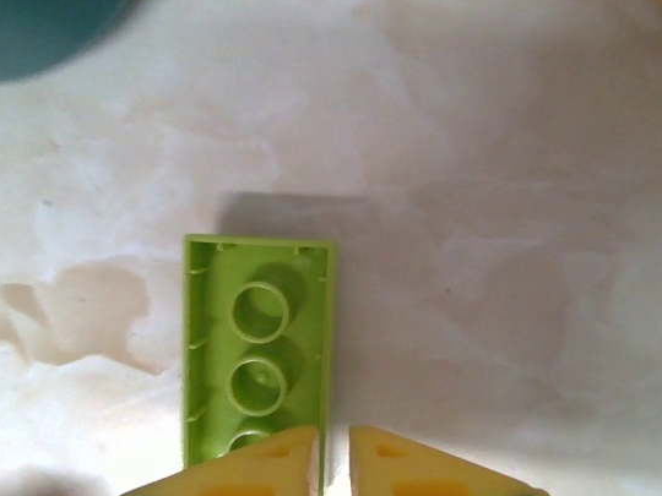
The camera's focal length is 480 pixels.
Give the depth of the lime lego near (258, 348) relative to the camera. 10.8 cm
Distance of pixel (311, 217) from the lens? 11.1 cm
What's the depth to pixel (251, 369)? 10.9 cm
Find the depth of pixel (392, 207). 10.8 cm
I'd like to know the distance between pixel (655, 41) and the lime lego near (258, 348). 10.6 cm
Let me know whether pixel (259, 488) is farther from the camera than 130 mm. No
